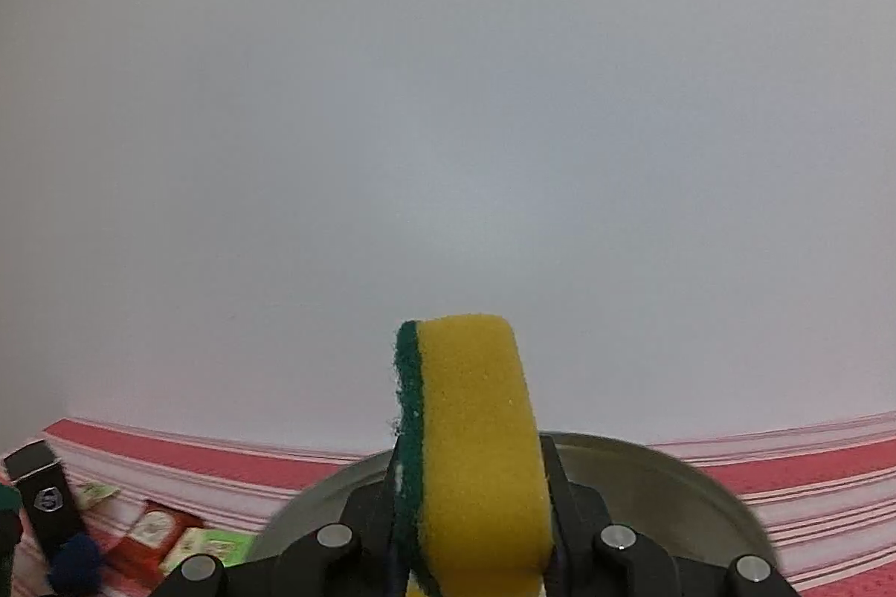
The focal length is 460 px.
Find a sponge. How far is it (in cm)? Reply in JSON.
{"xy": [472, 494], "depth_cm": 8.3}
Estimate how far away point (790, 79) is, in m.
0.291
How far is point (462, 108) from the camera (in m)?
0.328
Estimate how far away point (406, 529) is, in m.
0.083
